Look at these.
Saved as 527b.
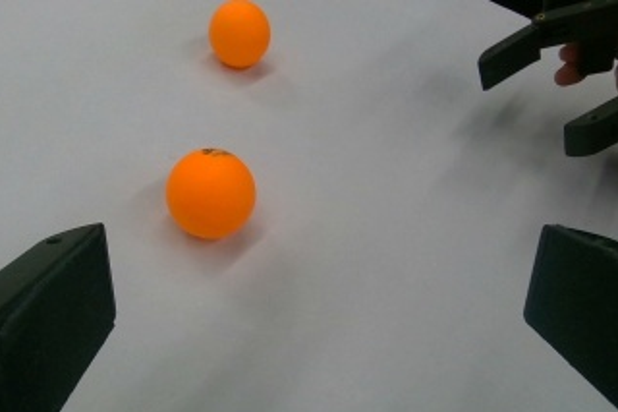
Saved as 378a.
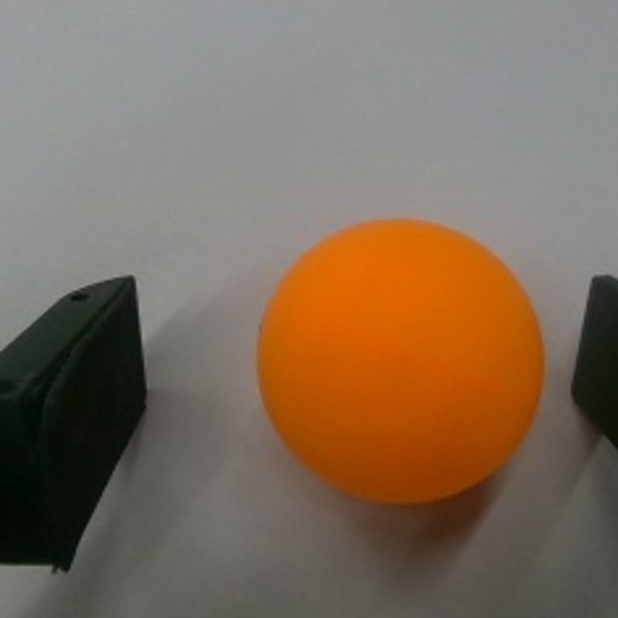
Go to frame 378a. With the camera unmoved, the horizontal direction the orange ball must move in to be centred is left.
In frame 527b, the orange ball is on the left.
